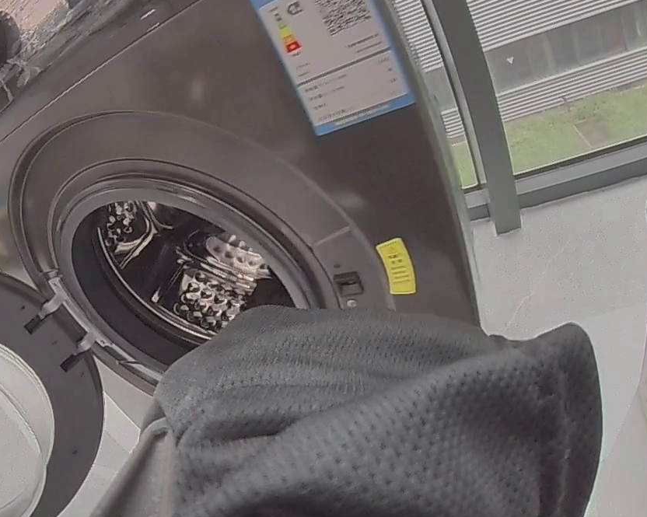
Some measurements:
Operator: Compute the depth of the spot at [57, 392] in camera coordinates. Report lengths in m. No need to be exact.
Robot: 0.46 meters
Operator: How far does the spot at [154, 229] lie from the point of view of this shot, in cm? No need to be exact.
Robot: 75 centimeters
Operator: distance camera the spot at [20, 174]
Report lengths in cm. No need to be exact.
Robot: 33 centimeters
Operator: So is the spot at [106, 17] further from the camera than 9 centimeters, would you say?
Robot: Yes
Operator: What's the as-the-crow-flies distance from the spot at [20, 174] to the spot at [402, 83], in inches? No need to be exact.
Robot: 15 inches
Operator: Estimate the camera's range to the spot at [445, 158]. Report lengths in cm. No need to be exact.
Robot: 27 centimeters
